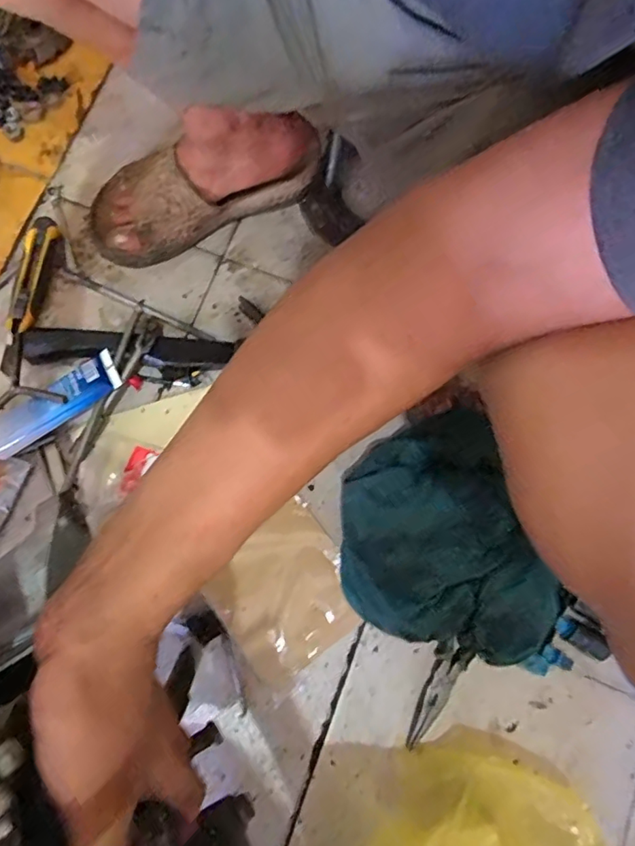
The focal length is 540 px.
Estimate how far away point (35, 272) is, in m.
0.612
